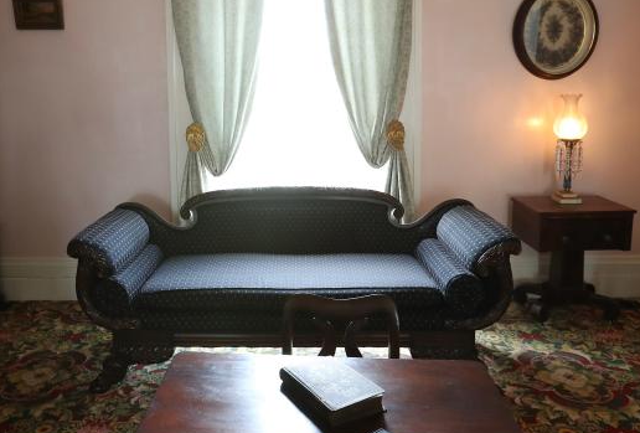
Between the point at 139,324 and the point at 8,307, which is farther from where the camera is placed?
the point at 8,307

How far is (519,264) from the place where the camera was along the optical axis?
12.5 ft

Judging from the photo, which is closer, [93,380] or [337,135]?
[93,380]

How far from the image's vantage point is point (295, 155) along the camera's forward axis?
359 centimetres

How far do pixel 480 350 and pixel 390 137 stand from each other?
4.16ft

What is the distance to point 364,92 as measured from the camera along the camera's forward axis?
340cm

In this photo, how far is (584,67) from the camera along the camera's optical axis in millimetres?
3602

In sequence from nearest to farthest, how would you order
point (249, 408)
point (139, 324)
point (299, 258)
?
point (249, 408) < point (139, 324) < point (299, 258)

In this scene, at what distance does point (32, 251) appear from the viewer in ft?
11.7

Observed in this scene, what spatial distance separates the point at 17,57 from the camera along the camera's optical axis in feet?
10.8

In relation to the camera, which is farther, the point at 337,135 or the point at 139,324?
the point at 337,135

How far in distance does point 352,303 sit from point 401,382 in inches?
10.6

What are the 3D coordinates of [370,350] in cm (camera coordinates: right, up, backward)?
(24, -68, -309)

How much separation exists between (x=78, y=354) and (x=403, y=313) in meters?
1.68

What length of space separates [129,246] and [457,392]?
5.67 feet

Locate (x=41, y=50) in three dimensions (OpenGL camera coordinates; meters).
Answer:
(-1.73, 1.03, -3.29)

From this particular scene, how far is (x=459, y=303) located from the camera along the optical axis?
2660mm

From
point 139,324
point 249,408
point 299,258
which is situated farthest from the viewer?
point 299,258

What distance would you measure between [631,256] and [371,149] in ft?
5.99

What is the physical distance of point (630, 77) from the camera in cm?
365

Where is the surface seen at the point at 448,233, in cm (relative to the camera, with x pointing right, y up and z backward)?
(65, -8, -307)

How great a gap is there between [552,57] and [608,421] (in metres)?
2.04

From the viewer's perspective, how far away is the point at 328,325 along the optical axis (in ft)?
6.24
